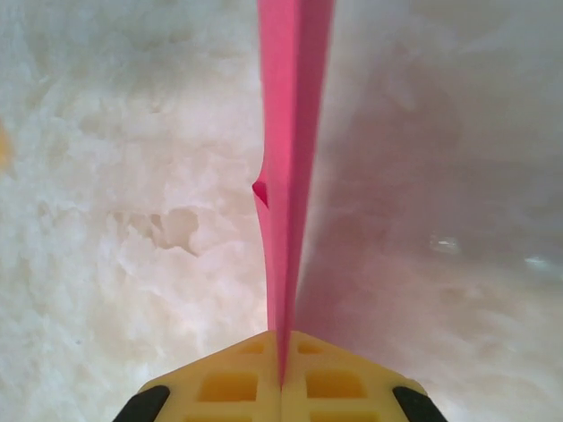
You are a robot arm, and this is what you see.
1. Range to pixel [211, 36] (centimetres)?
19.6 cm
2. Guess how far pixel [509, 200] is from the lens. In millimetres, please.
129 mm
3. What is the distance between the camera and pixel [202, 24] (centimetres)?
19.9 cm
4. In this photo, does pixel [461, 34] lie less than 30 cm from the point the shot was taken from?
Yes
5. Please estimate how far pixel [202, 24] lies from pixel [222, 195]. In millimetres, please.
98 mm
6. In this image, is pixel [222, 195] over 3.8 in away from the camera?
Yes
